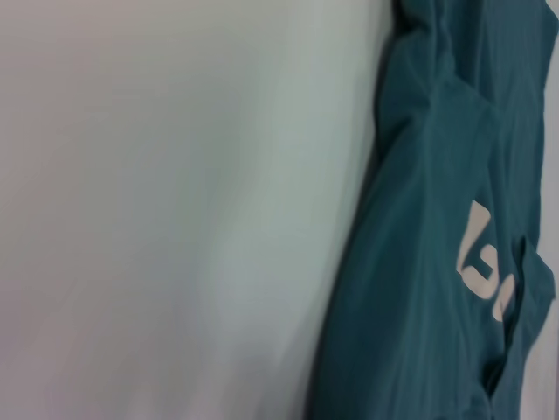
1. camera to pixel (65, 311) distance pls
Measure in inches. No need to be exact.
4 in
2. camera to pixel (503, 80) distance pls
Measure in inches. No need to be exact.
19 in
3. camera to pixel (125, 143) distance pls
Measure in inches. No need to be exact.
5 in
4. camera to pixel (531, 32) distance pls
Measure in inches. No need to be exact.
25 in
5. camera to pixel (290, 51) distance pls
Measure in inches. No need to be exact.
7 in
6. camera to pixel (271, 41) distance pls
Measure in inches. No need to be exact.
7 in
